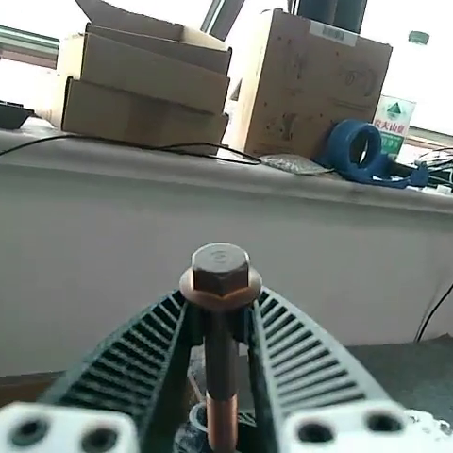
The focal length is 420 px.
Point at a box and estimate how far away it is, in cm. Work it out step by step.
Position in the image: (314, 75)
Edge pixels: (244, 76), (374, 112)
Size in pixels = √((374 - 244)² + (112 - 76)²) = 135 px
Physical size ≈ 18.8 cm
Depth = focal length · physical size / size in pixels = 420 · 18.8 / 135 = 58.5 cm
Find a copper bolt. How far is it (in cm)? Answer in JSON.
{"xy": [220, 282], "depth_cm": 10.5}
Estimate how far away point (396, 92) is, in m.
0.63
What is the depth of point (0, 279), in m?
0.42
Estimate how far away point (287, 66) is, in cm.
51.8
